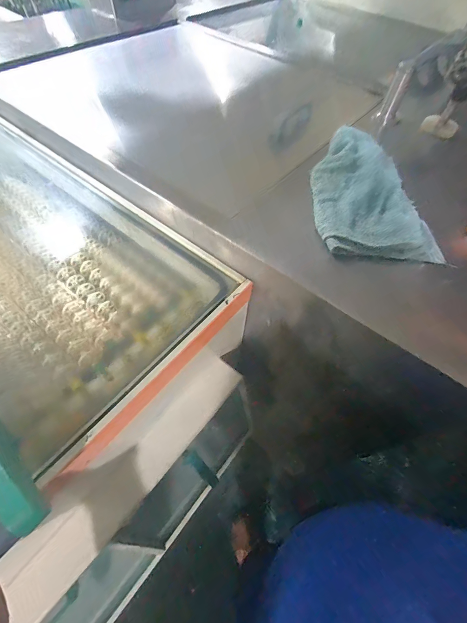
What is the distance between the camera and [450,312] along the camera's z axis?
0.559 m

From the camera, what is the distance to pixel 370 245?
43.4cm

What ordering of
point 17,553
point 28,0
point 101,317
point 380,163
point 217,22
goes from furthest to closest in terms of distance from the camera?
point 28,0 > point 217,22 > point 101,317 > point 380,163 > point 17,553

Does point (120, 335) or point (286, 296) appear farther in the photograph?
point (120, 335)

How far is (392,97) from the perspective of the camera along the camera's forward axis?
25.24 inches

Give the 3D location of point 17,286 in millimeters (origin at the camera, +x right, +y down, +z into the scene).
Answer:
(-458, -54, 615)

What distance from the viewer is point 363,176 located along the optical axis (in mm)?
494

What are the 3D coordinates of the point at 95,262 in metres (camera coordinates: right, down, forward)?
(-0.313, -0.112, 0.658)

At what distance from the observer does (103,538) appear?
411 millimetres

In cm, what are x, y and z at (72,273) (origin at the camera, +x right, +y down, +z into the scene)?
(-36.1, -8.5, 64.7)

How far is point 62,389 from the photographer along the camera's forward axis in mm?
500

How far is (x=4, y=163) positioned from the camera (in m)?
0.802

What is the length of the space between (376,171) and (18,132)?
77.8 cm

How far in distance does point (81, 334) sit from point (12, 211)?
1.370 ft

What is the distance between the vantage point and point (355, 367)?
459mm

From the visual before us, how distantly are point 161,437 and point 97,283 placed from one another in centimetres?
35.1

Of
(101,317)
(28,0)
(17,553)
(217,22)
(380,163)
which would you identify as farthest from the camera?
(28,0)

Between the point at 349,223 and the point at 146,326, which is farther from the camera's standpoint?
the point at 146,326

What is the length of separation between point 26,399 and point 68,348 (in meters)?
0.109

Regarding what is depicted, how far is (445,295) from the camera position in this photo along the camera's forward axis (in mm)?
554

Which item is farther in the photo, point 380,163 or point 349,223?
point 380,163

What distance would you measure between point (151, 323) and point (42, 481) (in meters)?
0.322

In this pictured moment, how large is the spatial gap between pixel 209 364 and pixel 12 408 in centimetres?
31.9
